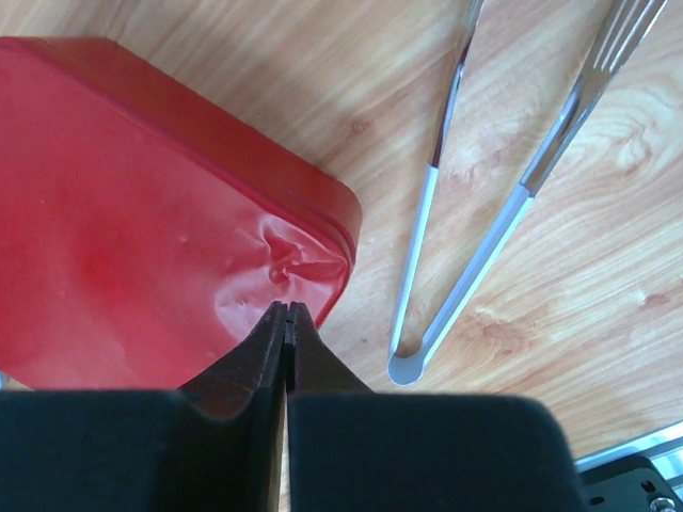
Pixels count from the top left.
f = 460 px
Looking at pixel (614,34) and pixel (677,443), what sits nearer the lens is pixel (614,34).
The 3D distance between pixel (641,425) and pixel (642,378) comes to 4 centimeters.
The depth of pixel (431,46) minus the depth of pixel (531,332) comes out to -6 centimeters.
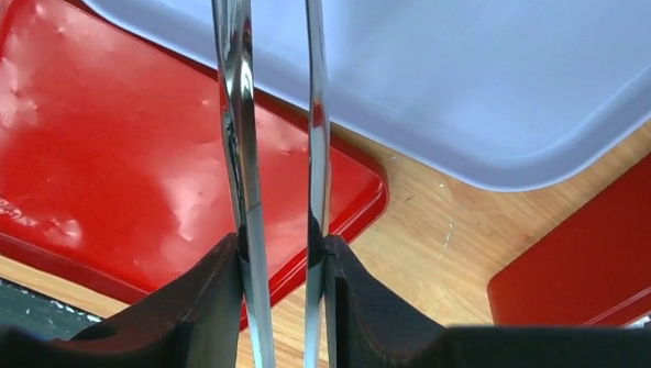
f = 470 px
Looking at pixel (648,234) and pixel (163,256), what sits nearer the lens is pixel (648,234).
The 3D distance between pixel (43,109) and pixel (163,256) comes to 11 centimeters.
